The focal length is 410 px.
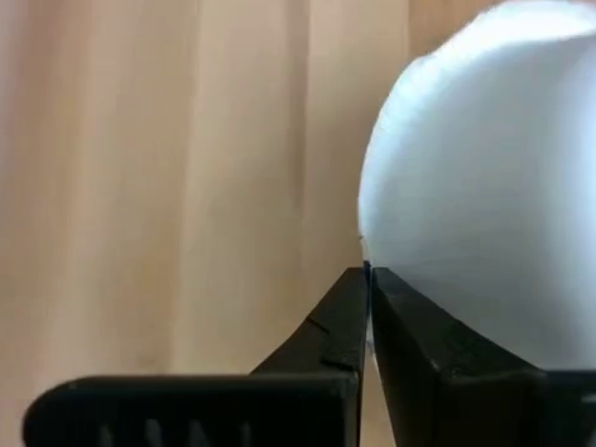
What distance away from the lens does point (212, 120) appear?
0.16 meters

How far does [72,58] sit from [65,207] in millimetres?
58

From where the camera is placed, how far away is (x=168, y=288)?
5.92 inches

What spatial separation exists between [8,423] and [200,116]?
0.12 metres

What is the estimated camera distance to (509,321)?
89mm

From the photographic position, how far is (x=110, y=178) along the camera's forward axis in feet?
0.51

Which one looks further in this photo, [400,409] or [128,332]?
[128,332]

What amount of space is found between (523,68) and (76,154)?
151mm

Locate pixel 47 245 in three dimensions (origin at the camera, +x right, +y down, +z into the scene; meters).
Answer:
(-0.089, 0.008, 0.154)

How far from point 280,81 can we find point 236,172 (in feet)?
0.13

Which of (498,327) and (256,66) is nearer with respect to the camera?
(498,327)

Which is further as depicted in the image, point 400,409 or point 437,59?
point 437,59

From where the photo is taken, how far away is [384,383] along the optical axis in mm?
89

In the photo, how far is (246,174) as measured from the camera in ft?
0.51

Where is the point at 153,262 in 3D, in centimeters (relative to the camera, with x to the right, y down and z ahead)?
(-5.1, 1.4, 15.2)

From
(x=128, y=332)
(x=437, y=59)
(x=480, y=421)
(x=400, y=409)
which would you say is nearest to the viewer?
(x=480, y=421)

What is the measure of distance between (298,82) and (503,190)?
0.10 metres

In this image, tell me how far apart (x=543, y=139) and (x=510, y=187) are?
0.041 ft

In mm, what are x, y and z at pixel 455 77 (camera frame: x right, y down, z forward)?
(44, -40, 110)

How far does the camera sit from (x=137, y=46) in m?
0.16

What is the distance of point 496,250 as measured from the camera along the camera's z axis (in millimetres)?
91

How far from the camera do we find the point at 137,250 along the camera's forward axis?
0.501 feet

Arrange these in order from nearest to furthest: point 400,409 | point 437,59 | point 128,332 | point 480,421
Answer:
point 480,421 < point 400,409 < point 437,59 < point 128,332
